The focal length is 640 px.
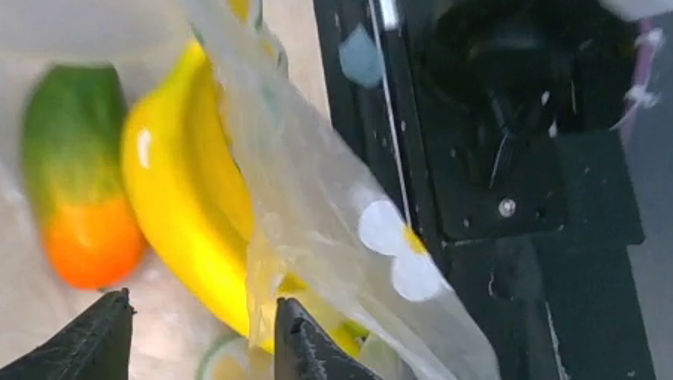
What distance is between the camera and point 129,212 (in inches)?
12.18

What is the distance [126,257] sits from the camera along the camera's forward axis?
313mm

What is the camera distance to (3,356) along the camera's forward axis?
320mm

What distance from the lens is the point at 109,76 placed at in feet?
1.065

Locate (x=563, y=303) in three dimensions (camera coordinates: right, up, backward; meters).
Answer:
(0.122, -0.062, -0.371)

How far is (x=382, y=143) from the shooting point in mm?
386

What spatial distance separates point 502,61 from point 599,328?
17.6cm

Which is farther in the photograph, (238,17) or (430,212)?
(430,212)

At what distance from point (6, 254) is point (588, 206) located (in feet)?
1.073

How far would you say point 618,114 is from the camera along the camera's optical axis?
0.399 meters

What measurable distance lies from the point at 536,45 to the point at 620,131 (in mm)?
158

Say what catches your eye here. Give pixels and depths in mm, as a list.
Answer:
- banana (184, 200): 275 mm
- green-orange mango (78, 176): 299 mm

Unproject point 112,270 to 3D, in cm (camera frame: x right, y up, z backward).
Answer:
(-11.4, -4.1, -31.1)

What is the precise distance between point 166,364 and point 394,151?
17.8 cm

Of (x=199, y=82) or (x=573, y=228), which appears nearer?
(x=199, y=82)

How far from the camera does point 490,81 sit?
0.290 meters

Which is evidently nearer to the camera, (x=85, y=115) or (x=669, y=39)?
(x=85, y=115)

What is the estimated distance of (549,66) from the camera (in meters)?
0.278
